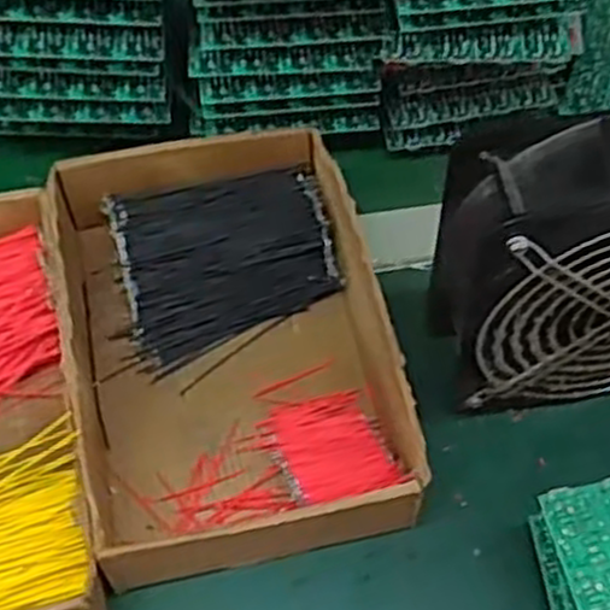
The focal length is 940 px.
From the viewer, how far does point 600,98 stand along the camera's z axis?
590 millimetres

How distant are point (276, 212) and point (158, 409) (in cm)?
12.7

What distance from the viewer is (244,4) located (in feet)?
1.760

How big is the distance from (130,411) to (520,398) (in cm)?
19.7

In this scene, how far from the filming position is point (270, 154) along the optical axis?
54.1cm

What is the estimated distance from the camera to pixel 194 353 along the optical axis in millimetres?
500

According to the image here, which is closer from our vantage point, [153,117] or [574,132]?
[574,132]

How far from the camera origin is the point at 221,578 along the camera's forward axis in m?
0.434

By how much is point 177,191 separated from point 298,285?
0.091 m

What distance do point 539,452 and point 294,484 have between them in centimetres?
12.9

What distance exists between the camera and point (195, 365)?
49.6 cm

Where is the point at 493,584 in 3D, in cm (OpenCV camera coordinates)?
(8.7, 12.9, 42.5)

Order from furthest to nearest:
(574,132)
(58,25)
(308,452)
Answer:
(58,25), (308,452), (574,132)

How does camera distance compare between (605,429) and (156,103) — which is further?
(156,103)

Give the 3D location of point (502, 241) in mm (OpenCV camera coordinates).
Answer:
(77, -25, 366)

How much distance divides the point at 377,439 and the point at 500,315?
101 millimetres

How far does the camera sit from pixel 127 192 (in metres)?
0.541

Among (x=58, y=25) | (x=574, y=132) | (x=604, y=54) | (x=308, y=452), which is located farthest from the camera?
(x=604, y=54)

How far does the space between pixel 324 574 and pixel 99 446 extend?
0.127 meters

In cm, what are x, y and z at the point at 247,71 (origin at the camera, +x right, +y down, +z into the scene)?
(-3.3, -13.5, 56.0)

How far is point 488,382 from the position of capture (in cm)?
44.8

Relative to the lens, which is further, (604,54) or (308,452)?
(604,54)

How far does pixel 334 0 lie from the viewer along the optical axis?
54.4cm
